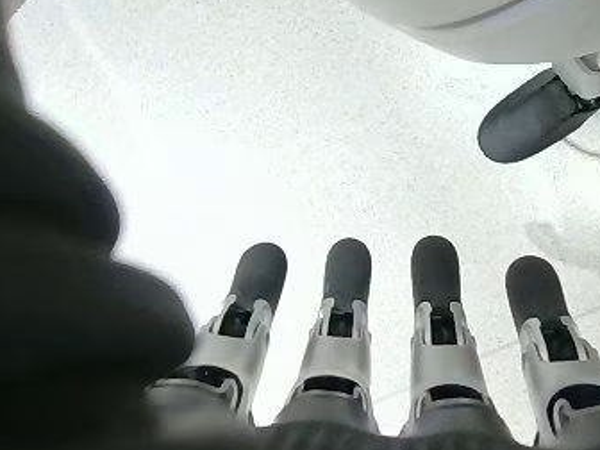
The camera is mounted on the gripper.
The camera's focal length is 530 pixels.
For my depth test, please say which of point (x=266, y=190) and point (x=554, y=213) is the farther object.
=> Point (x=266, y=190) is further away.
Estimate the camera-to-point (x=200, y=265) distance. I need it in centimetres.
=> 77.6 centimeters or so.
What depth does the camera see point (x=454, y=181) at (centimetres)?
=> Depth: 60.9 centimeters.
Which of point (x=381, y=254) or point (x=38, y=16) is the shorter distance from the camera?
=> Point (x=381, y=254) is closer to the camera.
